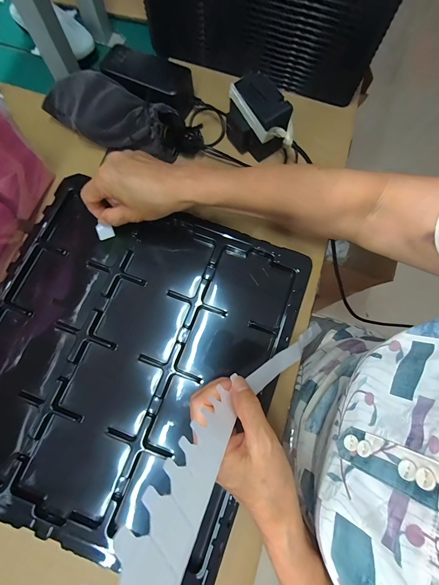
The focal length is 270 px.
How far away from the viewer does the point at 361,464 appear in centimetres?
22.0

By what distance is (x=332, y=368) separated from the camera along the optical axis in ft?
1.23

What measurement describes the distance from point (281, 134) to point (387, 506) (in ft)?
1.29

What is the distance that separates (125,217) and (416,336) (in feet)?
1.06

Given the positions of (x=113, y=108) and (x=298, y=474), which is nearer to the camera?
(x=298, y=474)

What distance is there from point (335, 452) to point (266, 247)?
9.02 inches

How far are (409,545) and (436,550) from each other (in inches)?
0.60

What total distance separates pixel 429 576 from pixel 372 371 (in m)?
0.14

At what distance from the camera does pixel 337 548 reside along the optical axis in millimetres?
203

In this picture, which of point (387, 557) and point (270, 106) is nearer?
point (387, 557)

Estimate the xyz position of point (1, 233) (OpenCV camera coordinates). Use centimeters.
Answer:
(-26.1, -7.0, 32.3)

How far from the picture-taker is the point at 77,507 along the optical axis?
0.28 meters

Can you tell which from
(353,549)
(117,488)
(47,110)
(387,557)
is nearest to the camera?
(387,557)

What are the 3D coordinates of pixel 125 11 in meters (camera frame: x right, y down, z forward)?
(-0.189, -0.563, 0.542)

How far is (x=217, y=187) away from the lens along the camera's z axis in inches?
11.30

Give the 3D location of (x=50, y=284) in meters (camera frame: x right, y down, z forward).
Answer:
(-0.268, -0.013, 0.428)

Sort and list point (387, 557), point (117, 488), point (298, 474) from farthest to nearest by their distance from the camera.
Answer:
point (298, 474)
point (117, 488)
point (387, 557)

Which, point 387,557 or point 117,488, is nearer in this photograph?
point 387,557

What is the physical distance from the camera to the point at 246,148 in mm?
401

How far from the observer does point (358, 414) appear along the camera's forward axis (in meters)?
0.25

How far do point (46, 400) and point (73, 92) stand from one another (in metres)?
0.39

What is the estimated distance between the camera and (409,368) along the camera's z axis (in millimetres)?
231

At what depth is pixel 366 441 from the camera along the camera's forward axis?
0.23 meters
